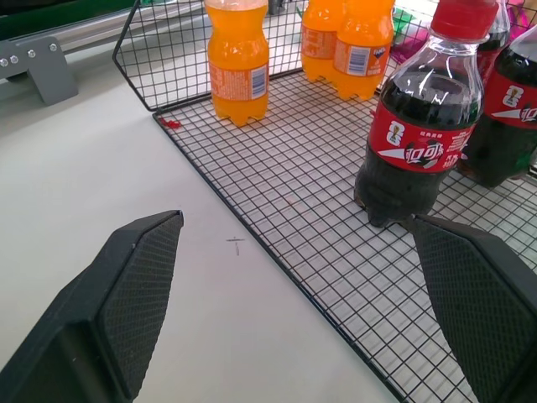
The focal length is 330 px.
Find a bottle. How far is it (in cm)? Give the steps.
Position in the image: (430, 107)
Edge pixels: (383, 88), (471, 131)
Size in pixels = √((471 - 383)² + (131 - 88)²) = 98 px
Physical size ≈ 5.9 cm
Distance from the camera = focal length × physical size / size in pixels = 330 × 5.9 / 98 = 19.9 cm
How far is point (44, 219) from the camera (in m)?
0.266
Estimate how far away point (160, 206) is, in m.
0.280
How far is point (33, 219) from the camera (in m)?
0.265
